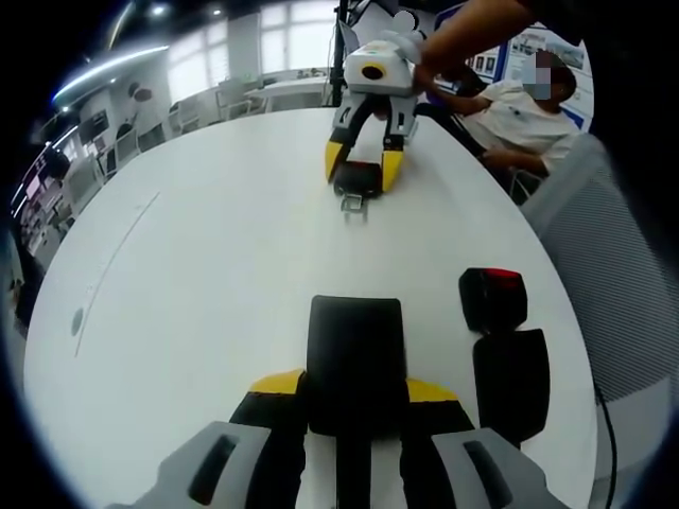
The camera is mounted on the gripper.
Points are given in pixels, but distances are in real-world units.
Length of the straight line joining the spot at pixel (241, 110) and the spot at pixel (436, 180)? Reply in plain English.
In the real scene, the spot at pixel (241, 110) and the spot at pixel (436, 180) are separated by 100.5 inches, point to point.
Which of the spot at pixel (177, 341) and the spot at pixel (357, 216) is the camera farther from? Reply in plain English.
Looking at the spot at pixel (177, 341) and the spot at pixel (357, 216), the one further back is the spot at pixel (357, 216).
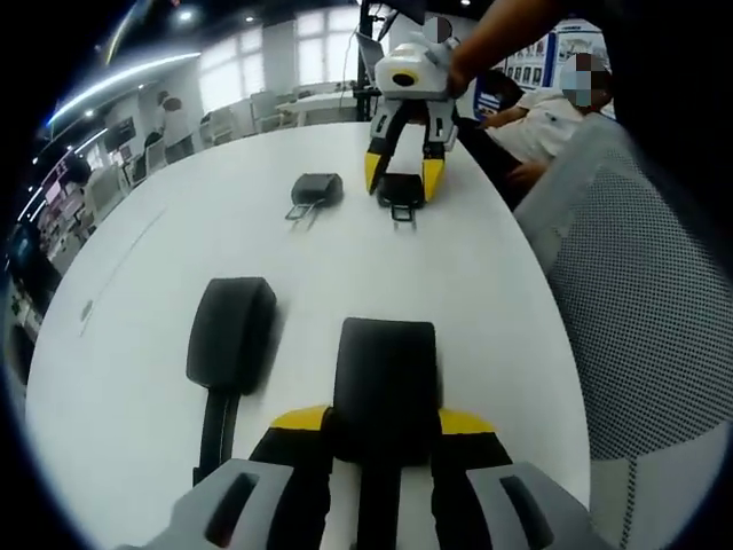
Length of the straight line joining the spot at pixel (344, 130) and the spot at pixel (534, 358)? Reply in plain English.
In the real scene, the spot at pixel (344, 130) and the spot at pixel (534, 358) are separated by 24.3 inches, point to point.
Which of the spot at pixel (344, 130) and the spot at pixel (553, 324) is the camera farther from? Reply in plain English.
Looking at the spot at pixel (344, 130) and the spot at pixel (553, 324), the one further back is the spot at pixel (344, 130).
